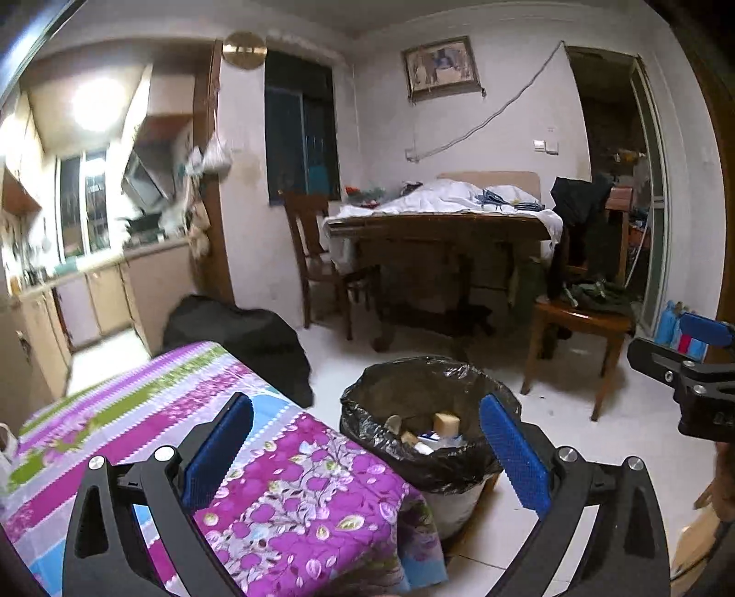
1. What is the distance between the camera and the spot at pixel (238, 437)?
about 9.4cm
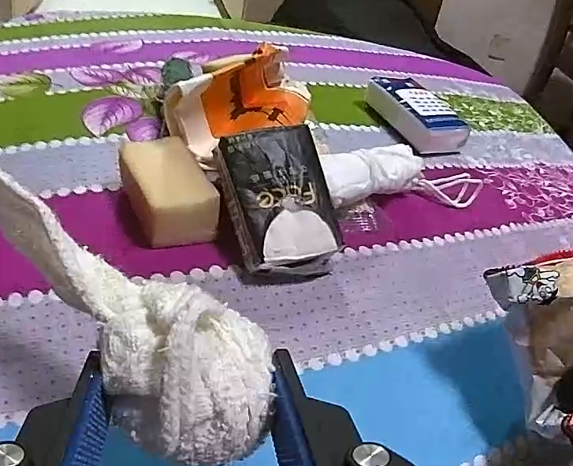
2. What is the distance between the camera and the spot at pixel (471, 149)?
about 37.0cm
